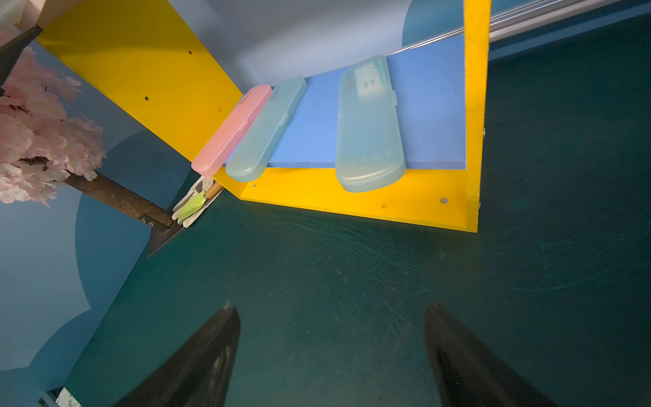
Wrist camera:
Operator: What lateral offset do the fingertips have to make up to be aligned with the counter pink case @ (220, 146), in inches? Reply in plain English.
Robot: The lateral move that lines the hand up with the counter pink case @ (220, 146) is 8.0 in to the left.
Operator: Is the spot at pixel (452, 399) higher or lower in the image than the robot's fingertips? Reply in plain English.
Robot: The spot at pixel (452, 399) is lower in the image.
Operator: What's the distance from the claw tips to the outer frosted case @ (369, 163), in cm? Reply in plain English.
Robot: The outer frosted case @ (369, 163) lies roughly 17.3 cm from the fingertips.
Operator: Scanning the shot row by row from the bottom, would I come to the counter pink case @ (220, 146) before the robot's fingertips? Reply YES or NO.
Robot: NO.
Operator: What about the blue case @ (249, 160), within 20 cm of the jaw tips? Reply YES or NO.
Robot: NO
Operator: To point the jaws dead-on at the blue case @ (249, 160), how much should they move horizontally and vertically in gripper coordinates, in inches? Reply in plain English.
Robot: To line the gripper up with the blue case @ (249, 160) in its own frame, it should move 5.0 in to the left and 1.2 in down.
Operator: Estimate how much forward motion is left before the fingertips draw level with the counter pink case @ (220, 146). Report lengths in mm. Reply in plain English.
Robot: The counter pink case @ (220, 146) lies ahead of the gripper tips, along the gripper axis, by 351 mm.
